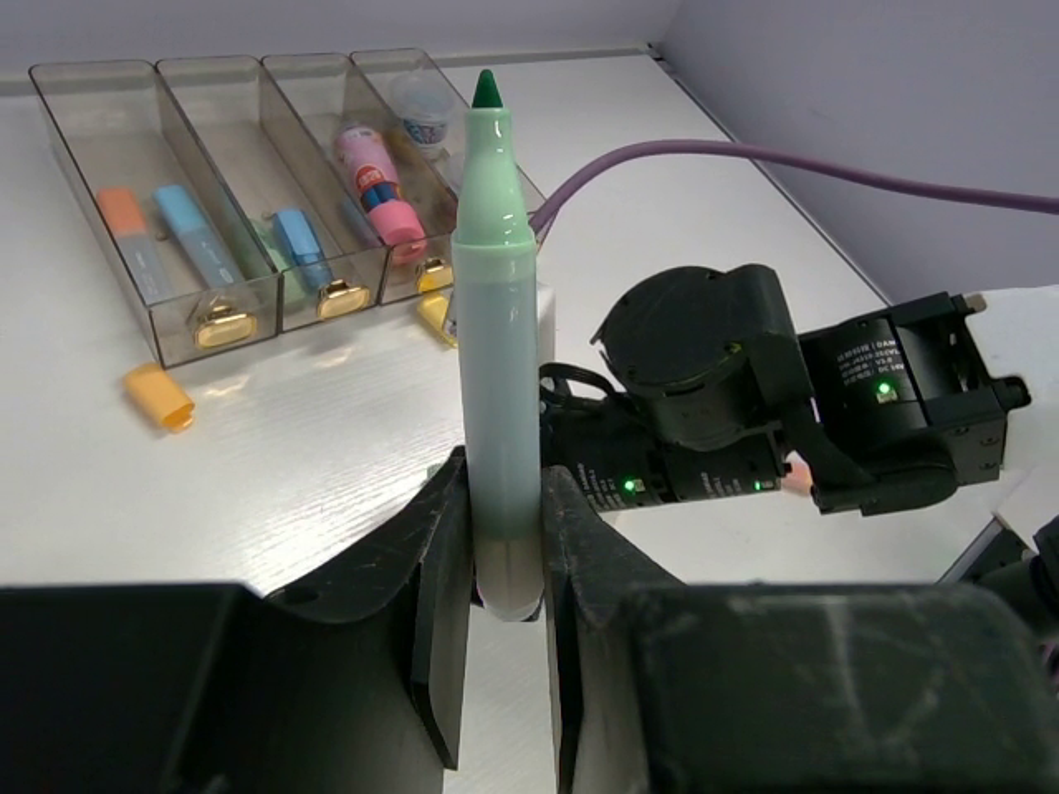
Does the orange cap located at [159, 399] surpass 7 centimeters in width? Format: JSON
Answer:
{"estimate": false}
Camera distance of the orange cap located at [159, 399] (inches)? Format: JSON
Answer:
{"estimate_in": 15.0}
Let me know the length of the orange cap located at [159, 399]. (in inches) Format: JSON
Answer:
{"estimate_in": 1.8}
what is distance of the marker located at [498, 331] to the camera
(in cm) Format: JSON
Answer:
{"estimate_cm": 10.5}
